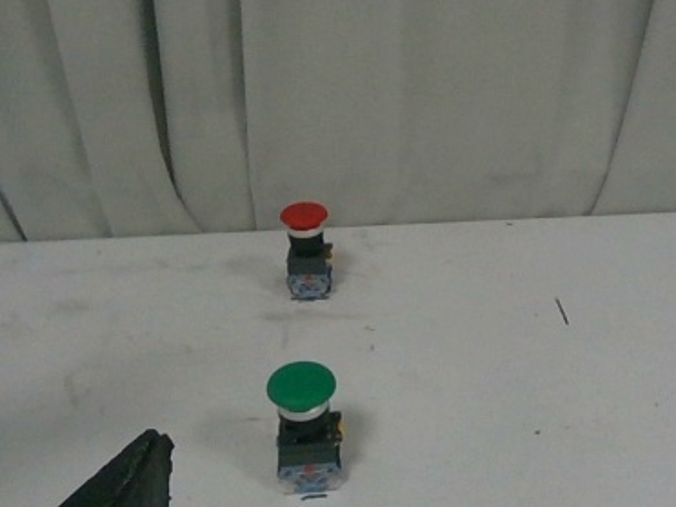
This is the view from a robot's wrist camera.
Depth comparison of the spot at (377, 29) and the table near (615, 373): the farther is the spot at (377, 29).
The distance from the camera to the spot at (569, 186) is 26.9 inches.
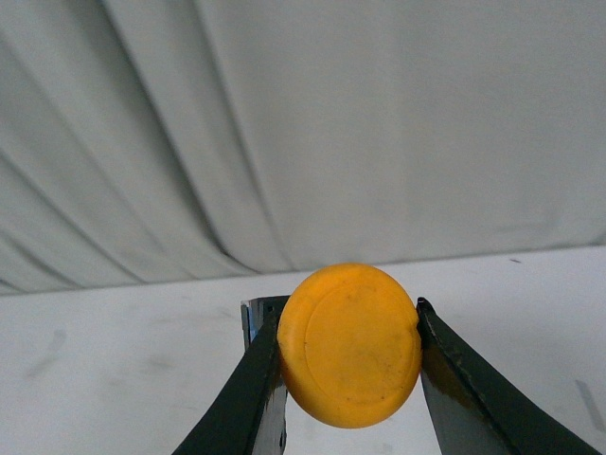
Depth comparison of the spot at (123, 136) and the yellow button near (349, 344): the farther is the spot at (123, 136).
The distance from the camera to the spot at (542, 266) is 15.6 inches.
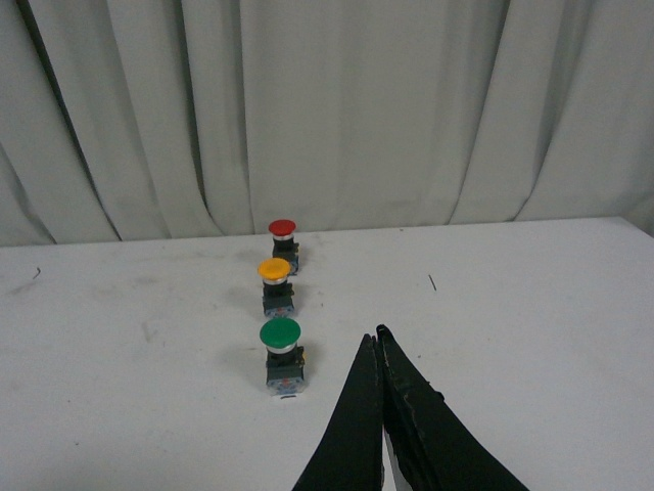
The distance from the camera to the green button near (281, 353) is 15.0 inches.
